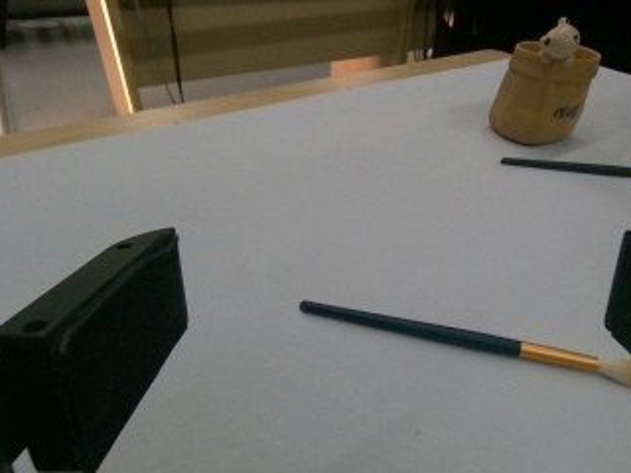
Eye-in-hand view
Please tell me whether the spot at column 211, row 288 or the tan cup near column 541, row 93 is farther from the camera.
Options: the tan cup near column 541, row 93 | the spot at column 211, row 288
the tan cup near column 541, row 93
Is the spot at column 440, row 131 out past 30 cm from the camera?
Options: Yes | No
Yes
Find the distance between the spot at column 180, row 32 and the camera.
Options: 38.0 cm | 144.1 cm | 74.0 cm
144.1 cm
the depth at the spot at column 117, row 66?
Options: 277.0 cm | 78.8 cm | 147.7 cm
147.7 cm
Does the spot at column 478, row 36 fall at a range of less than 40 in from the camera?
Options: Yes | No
No
